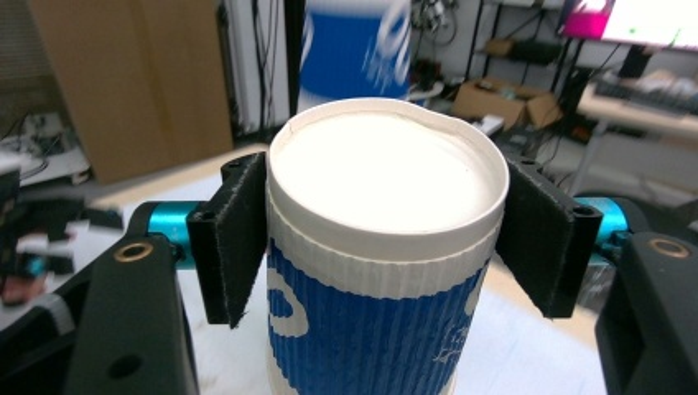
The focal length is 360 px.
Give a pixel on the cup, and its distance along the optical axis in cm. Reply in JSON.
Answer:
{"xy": [382, 272], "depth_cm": 7.4}

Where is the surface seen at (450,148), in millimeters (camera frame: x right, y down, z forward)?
(28, -13, 99)

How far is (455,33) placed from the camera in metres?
3.160

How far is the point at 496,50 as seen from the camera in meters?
2.806

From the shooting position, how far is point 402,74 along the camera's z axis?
211 mm

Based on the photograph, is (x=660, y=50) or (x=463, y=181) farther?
(x=660, y=50)

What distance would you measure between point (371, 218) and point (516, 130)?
1.925 metres

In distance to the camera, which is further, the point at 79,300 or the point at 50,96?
the point at 50,96

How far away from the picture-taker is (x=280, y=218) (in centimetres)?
8.2

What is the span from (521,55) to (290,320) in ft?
10.142

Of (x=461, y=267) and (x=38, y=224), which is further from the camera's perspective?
(x=38, y=224)

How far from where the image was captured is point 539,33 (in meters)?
2.724

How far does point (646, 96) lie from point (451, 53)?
2.268 metres

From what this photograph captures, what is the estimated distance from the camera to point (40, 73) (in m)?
2.170

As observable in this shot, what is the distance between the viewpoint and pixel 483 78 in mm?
3103

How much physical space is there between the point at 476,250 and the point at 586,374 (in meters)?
0.419

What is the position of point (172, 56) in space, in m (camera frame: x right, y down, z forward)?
(-0.885, -0.700, 1.778)

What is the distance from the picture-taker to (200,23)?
71.04 inches
